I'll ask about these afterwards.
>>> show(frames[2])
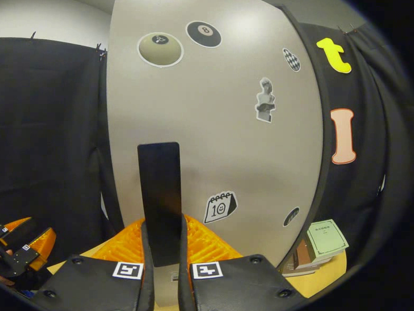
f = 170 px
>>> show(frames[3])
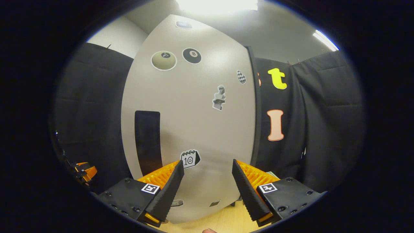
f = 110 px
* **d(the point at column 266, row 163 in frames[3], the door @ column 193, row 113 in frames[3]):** 826 mm
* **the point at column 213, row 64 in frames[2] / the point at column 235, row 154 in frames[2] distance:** 117 mm
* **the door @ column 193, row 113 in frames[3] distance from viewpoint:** 172 mm
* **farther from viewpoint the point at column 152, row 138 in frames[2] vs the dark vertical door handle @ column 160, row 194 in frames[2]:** the point at column 152, row 138 in frames[2]
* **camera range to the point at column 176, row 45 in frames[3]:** 136 mm
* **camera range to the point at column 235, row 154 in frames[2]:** 187 mm
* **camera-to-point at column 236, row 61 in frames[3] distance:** 248 mm
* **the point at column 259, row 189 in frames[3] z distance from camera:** 62 mm
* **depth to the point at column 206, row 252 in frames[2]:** 87 mm
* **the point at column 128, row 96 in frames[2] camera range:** 127 mm
